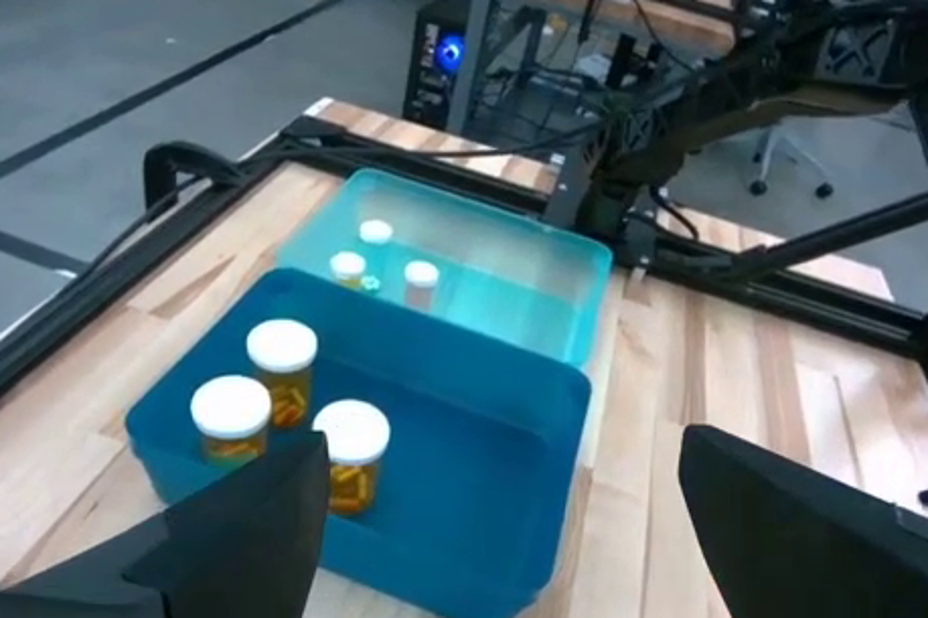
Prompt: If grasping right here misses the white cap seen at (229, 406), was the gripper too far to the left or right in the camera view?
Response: right

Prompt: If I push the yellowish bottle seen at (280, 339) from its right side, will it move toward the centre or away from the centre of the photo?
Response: away from the centre

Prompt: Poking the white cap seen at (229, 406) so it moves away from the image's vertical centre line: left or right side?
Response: right

